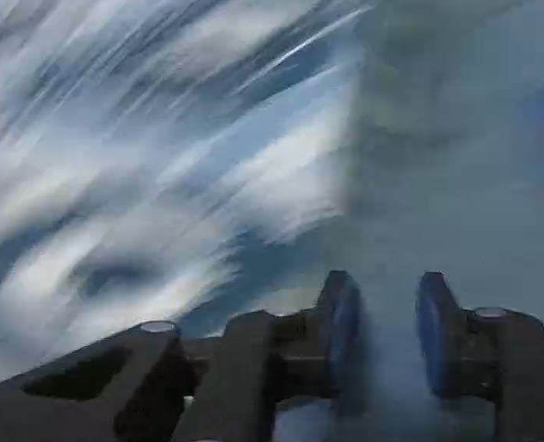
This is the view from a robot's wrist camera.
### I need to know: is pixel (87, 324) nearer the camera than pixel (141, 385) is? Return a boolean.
false

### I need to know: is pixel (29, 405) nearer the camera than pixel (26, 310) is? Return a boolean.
true

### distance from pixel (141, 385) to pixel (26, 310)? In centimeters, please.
The real-world distance between pixel (141, 385) and pixel (26, 310) is approximately 15.8 cm.

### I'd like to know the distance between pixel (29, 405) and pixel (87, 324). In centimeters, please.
As the crow flies, pixel (29, 405) to pixel (87, 324) is 13.6 cm.

